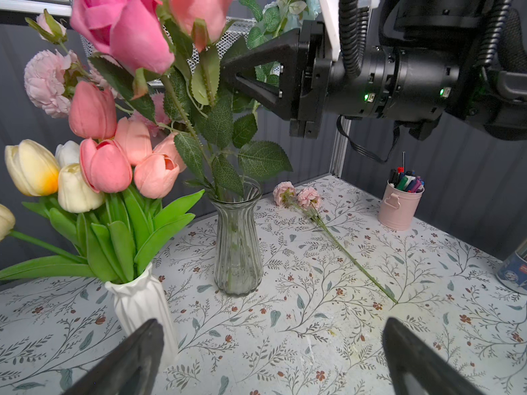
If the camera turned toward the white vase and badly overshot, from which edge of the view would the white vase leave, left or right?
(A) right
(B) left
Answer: A
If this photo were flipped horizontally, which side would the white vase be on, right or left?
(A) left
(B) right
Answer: B
